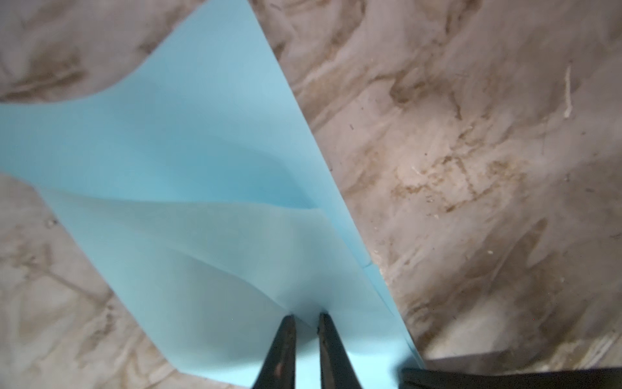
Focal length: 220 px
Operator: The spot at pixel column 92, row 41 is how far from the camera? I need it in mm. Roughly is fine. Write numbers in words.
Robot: seventy-three millimetres
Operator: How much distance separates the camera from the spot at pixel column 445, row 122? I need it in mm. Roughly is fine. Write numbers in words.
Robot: eighty-five millimetres
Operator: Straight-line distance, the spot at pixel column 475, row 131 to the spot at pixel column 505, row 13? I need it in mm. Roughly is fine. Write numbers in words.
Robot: thirty-eight millimetres
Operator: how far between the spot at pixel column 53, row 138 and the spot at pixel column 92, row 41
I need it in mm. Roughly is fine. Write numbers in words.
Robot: thirty-four millimetres
